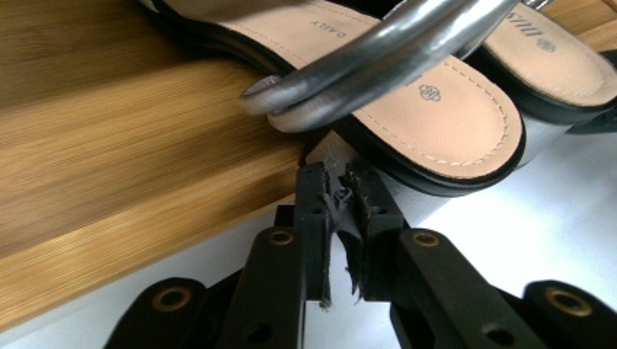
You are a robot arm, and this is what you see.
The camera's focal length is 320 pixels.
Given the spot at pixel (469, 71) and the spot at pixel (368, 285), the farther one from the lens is the spot at pixel (469, 71).
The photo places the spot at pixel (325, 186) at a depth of 9.3 centimeters.
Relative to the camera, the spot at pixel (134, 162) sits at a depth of 12.8 centimeters.
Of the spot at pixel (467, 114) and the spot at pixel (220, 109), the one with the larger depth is the spot at pixel (220, 109).
